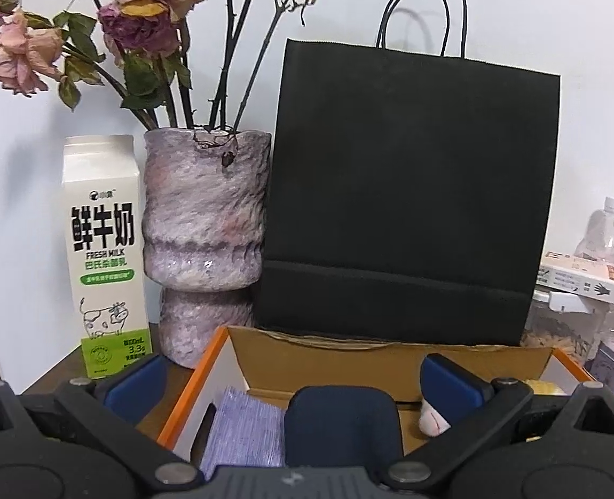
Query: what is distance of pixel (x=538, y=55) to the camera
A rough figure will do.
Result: I'd say 15 inches.
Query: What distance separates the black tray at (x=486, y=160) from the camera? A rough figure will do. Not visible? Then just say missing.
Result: missing
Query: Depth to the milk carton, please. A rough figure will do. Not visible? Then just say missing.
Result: The milk carton sits about 13 inches away.
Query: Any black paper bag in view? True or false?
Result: true
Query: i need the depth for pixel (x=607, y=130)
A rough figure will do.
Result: Its depth is about 15 inches.
